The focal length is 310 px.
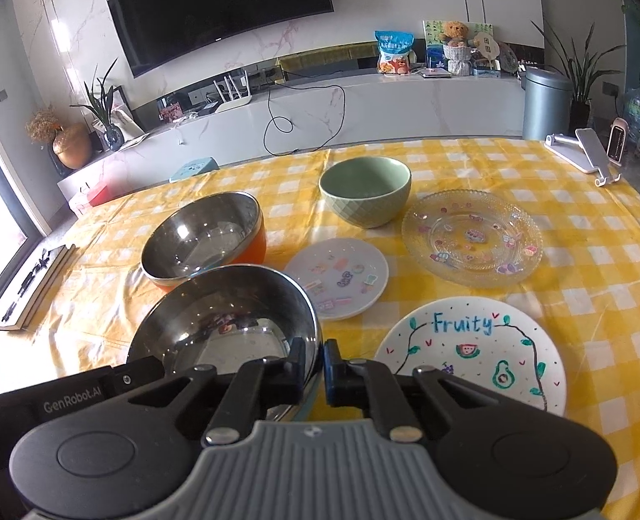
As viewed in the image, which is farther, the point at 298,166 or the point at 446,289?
the point at 298,166

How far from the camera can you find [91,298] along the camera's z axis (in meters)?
0.361

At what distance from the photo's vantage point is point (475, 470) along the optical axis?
0.042 metres

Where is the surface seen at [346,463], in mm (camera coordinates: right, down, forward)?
(5, 36, 47)

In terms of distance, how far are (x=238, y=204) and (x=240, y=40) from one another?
159.1 cm

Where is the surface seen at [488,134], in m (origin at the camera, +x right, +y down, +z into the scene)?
(0.876, -0.660, 1.355)

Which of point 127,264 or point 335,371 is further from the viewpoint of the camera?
point 127,264

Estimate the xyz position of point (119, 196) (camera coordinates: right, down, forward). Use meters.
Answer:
(-1.384, -0.453, 1.809)

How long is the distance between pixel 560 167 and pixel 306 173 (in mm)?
411

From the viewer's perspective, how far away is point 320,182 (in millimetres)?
331

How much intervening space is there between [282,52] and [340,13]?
15.26 inches

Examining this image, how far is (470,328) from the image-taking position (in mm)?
219

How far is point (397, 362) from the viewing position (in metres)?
0.211

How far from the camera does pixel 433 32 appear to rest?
1217 millimetres

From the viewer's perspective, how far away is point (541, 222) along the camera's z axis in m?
0.292

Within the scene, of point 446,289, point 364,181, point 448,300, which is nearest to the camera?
point 448,300

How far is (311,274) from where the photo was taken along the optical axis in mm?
301

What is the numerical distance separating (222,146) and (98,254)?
1267 millimetres

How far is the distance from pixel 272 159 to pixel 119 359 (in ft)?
1.344

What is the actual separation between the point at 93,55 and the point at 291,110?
1487mm

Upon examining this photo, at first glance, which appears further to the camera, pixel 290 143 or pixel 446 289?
pixel 290 143

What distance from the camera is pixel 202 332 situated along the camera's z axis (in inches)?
7.44

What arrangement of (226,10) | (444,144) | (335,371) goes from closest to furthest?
(335,371), (444,144), (226,10)
